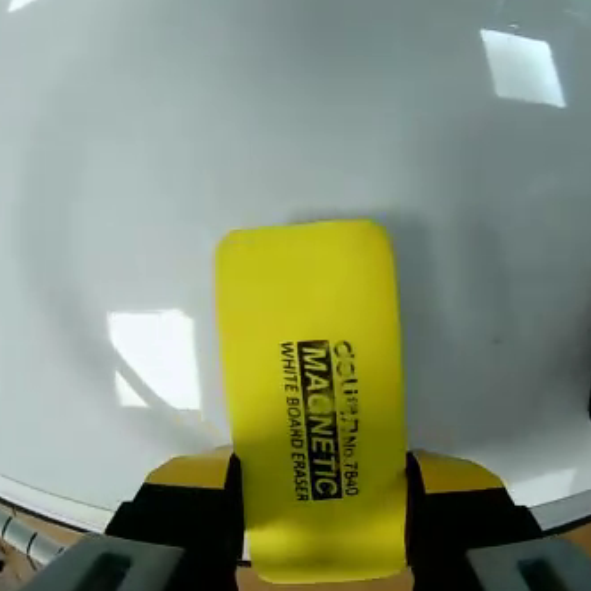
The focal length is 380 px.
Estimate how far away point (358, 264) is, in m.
0.097
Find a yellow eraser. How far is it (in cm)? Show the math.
Position in the image: (305, 291)
Edge pixels: (229, 408), (401, 396)
Span in pixels = sqrt((401 - 229)**2 + (408 - 396)**2) = 172 px
Real span ~ 4.5 cm
Depth = focal length * real span / span in pixels = 380 * 4.5 / 172 = 9.9 cm
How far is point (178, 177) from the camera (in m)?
0.130
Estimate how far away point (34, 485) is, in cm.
13.2
